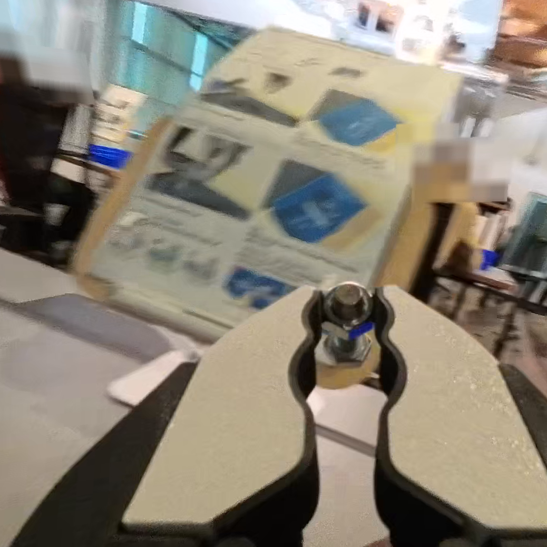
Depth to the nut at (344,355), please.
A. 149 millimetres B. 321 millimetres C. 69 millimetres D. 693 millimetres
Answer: A. 149 millimetres
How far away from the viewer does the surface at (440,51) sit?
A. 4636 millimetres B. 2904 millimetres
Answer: A. 4636 millimetres
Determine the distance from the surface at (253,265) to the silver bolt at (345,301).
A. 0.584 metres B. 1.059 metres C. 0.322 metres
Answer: C. 0.322 metres
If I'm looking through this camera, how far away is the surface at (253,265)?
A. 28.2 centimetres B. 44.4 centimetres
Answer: B. 44.4 centimetres
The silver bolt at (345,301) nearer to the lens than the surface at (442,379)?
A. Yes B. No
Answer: B. No
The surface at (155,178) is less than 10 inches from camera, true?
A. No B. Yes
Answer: A. No
